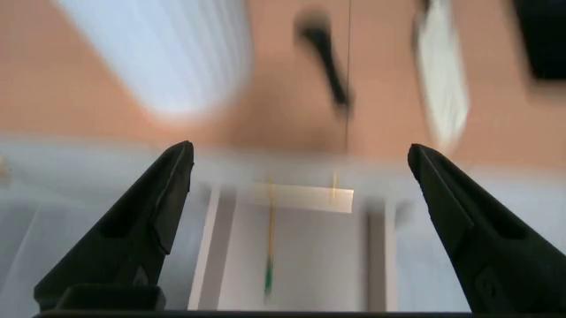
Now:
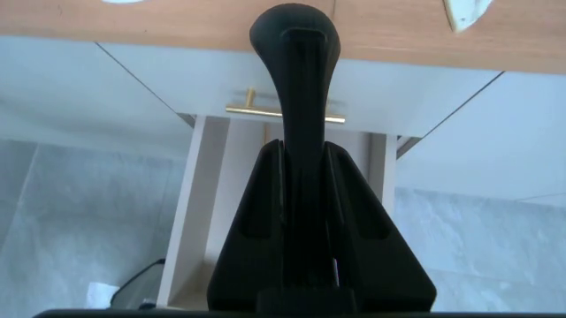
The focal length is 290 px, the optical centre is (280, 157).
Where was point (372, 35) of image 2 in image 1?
[376, 154]
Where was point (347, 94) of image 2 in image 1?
[353, 188]
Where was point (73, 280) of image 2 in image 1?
out of view
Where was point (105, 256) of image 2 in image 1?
out of view
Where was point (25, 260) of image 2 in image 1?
out of view
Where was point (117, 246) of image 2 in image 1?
hidden
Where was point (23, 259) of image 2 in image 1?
out of view
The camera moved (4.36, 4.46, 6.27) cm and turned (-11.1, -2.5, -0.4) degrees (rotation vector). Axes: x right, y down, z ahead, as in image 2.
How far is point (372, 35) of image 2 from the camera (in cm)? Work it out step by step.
In image 1: (376, 154)
Lens distortion: small
With the camera's turn undone = (376, 154) rotated by (11.1, 2.5, 0.4) degrees = (393, 97)
Shift in y = 97 - 35 = 62 px
Pixels from centre = 97 - 157 = -60 px
Depth = (focal length * move down - pixels from centre * move ahead) / shift = (290 * 4.46 - (-60) * 6.27) / 62 = (1293.4 - (-376.2)) / 62 = 1669.6 / 62 = 26.9 cm
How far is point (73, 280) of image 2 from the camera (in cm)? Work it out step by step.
In image 1: out of view, so can't triangulate
Estimated depth: about 102.5 cm
